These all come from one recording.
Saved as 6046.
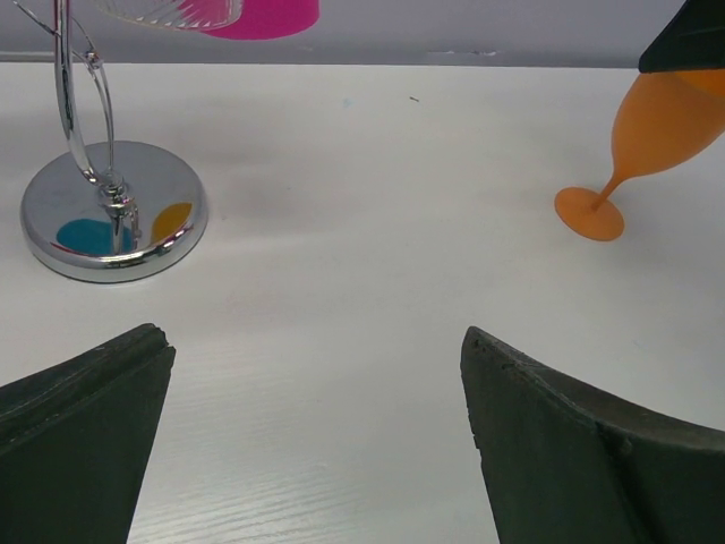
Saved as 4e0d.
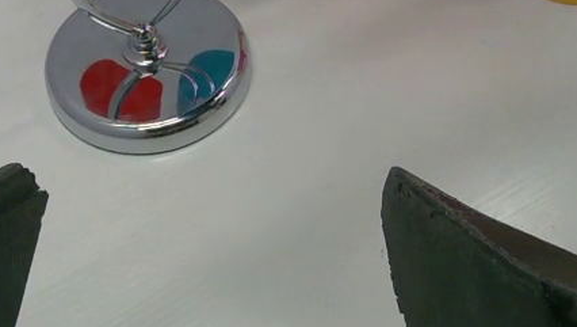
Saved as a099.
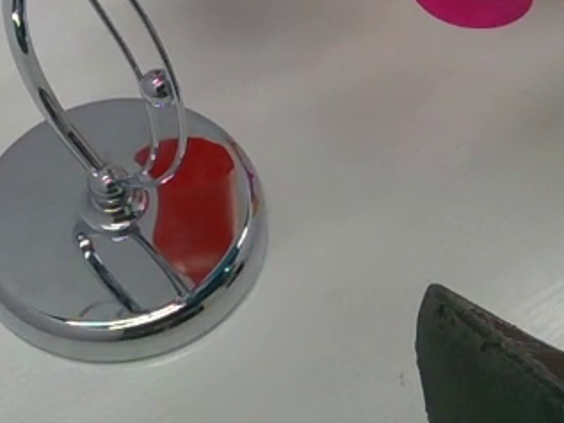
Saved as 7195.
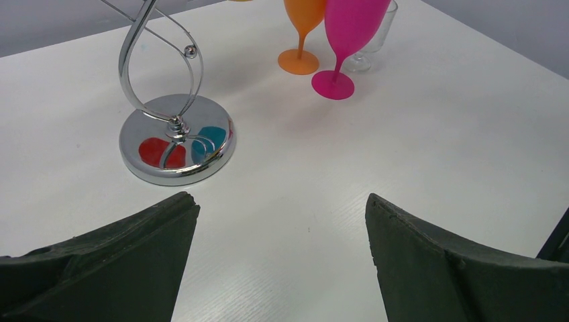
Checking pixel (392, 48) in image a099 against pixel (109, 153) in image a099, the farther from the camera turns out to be pixel (392, 48) in image a099.
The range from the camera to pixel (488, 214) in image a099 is 39.8cm.
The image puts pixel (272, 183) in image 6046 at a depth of 46.8cm.
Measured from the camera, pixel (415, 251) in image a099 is 38.4cm away.
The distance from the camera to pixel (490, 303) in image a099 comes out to 36.9cm.
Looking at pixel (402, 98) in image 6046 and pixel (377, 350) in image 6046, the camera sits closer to pixel (377, 350) in image 6046.
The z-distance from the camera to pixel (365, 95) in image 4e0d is 41.4cm.
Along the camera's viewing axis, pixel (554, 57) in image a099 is 46.3cm out.
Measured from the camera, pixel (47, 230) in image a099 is 36.4cm away.
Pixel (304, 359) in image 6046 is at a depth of 36.7cm.
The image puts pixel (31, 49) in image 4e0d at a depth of 42.0cm.
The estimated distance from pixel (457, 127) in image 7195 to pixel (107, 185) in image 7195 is 51.8cm.
